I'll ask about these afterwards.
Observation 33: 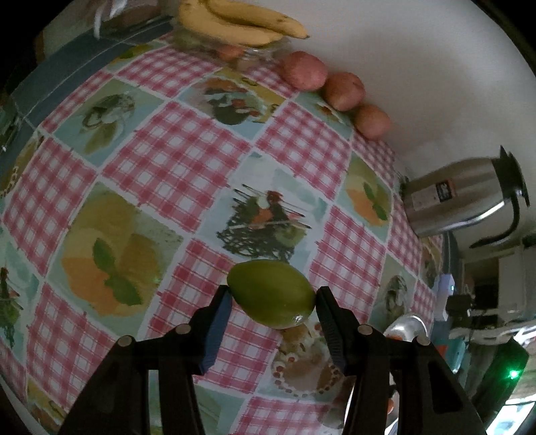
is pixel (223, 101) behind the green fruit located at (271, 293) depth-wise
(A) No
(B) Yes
B
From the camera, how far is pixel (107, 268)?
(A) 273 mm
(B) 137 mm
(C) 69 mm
B
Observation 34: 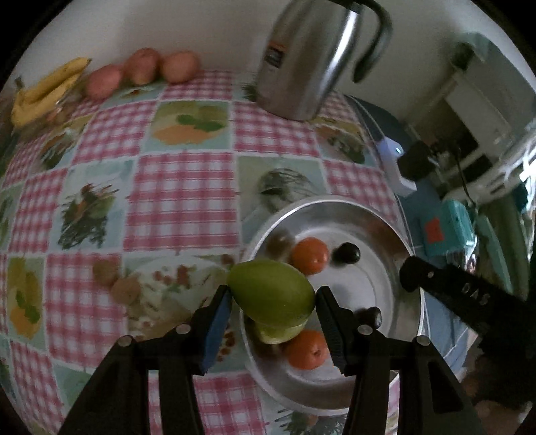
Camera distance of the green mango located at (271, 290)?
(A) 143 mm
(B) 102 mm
B
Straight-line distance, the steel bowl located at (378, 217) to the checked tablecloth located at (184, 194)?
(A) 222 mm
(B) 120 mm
A
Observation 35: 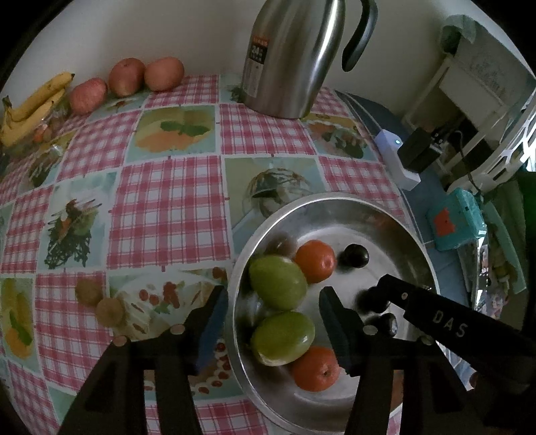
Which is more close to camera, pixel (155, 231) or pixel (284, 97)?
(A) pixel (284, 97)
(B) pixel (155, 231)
B
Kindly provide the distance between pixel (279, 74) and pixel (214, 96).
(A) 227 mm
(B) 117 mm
B
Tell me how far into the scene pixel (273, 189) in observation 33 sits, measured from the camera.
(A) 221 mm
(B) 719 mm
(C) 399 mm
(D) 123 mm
A
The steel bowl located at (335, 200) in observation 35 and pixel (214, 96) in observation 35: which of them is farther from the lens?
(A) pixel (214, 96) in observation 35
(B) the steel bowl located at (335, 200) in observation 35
A
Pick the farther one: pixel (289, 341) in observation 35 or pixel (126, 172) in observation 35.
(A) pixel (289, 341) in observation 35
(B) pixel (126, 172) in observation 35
B
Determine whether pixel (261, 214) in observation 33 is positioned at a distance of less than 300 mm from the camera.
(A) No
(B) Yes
B
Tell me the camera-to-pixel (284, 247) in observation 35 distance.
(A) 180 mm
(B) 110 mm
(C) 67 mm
A
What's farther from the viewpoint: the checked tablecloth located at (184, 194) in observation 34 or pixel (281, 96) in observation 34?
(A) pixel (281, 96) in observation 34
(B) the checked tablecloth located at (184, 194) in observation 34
A
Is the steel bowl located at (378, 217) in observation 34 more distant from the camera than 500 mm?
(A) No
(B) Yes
A
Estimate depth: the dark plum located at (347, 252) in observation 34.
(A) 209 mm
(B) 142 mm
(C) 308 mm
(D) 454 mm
A
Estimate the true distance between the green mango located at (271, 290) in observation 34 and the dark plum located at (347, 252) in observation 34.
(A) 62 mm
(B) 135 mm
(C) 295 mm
B
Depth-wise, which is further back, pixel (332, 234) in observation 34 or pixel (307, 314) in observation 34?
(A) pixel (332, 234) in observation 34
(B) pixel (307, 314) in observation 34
A
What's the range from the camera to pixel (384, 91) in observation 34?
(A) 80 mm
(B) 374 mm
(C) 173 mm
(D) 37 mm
B
